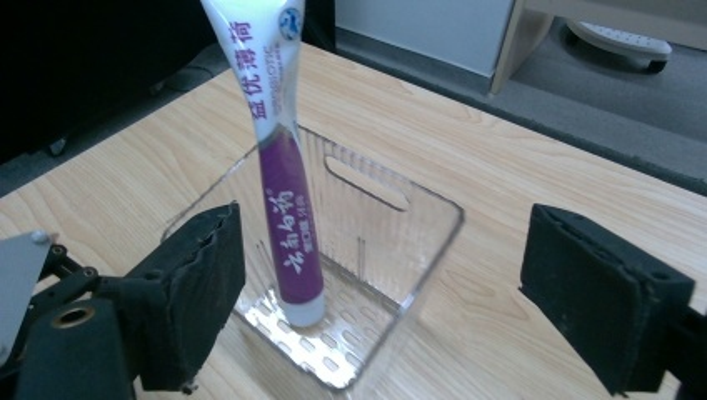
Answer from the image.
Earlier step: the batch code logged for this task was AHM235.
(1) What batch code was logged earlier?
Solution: The batch code logged earlier was AHM235.
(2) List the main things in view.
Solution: Toothpaste tube, clear plastic basket, wooden table, black gripper fingers
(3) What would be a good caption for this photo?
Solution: A purple and white tube stands upright in a clear plastic basket on a wooden table, between black gripper fingers.
(4) Okay, how far behind the point at (x=437, y=117) does the point at (x=155, y=104) sit?
Solution: 1.076 m
(5) distance camera the tube at pixel (x=284, y=207)
Solution: 0.180 m
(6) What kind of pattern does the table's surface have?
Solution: It has a light wood-grain pattern.
